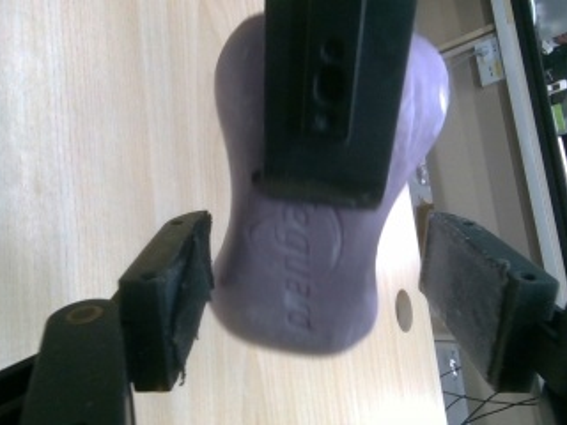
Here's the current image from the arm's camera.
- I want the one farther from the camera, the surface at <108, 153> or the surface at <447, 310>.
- The surface at <108, 153>.
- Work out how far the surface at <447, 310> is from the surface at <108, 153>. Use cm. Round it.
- 18 centimetres.
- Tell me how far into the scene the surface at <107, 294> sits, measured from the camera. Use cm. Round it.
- 19 centimetres.
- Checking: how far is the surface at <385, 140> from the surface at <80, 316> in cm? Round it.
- 6 centimetres.
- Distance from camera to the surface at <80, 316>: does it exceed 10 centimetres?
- No.
